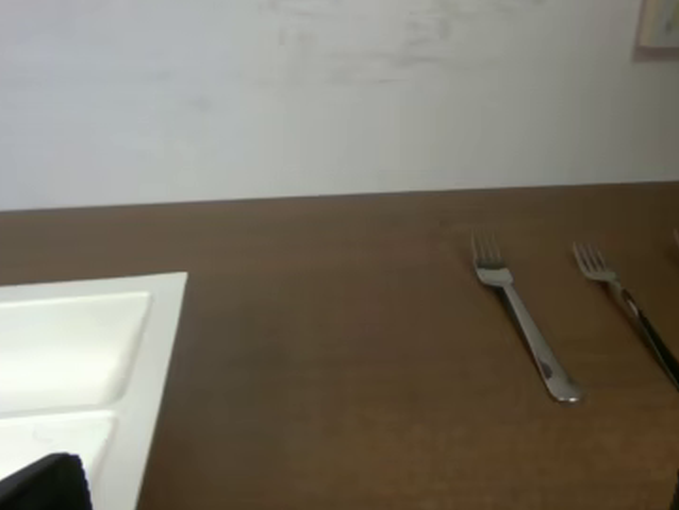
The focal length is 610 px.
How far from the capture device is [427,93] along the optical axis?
0.59m

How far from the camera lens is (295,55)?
22.49 inches

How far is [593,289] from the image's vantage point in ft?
1.49

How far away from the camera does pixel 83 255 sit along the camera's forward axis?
0.53 meters

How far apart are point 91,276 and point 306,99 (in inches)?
9.93

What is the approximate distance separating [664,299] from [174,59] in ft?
1.52

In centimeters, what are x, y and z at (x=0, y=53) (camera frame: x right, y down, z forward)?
(-29.9, -17.8, 55.9)

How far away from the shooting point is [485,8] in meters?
0.56

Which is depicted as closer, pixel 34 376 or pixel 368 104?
pixel 34 376

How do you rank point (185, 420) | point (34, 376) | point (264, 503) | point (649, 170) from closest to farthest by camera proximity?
point (264, 503) < point (185, 420) < point (34, 376) < point (649, 170)

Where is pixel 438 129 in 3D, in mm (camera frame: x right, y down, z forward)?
(100, -125, 609)

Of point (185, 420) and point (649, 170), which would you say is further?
point (649, 170)

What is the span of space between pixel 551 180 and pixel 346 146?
22.1 centimetres

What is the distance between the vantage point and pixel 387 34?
22.29 inches

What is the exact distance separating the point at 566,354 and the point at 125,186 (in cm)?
45.0

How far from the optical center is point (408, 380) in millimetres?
373

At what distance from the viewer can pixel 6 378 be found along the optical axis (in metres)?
0.38

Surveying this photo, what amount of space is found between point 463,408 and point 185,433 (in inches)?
6.18

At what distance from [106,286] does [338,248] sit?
20.2cm

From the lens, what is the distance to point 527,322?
16.36 inches

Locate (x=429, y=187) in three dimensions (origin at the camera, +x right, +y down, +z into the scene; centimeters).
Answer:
(9.4, -7.0, 63.6)

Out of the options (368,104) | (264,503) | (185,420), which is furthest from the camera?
(368,104)

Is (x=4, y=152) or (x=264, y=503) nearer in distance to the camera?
(x=264, y=503)
